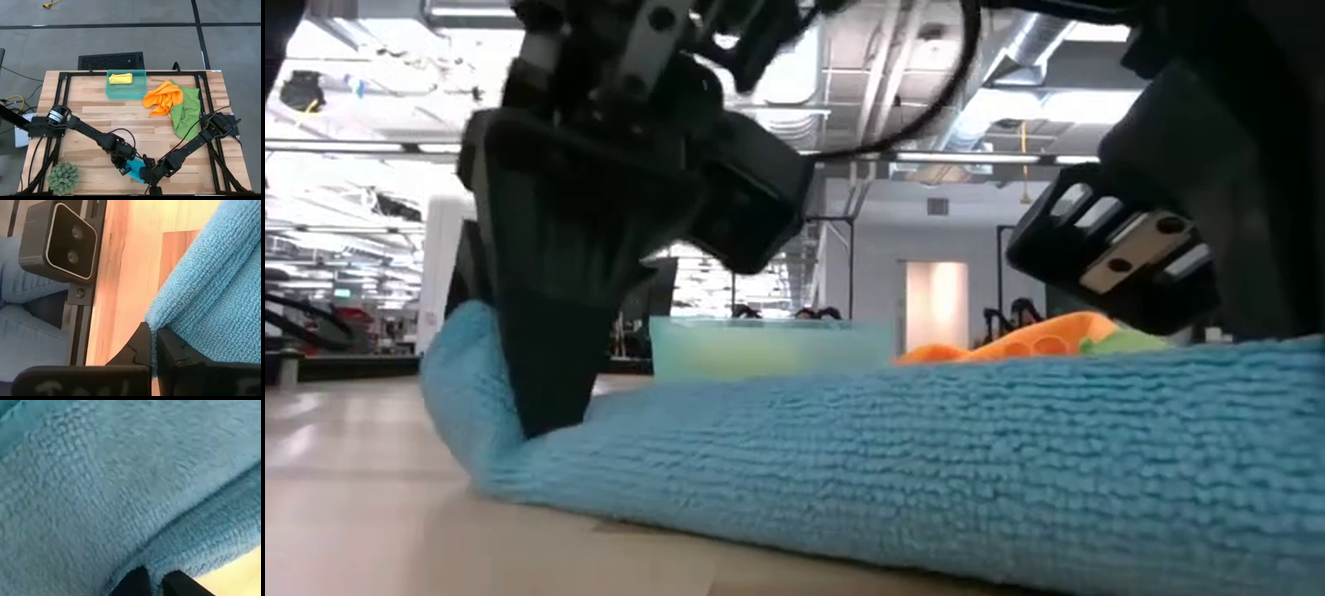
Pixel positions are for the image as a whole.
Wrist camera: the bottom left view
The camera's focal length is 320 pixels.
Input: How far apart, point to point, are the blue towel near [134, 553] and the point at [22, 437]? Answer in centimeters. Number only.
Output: 5
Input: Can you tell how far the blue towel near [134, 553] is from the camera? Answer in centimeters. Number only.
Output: 11
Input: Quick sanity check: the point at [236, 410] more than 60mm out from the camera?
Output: yes
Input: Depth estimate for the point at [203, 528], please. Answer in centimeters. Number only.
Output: 11
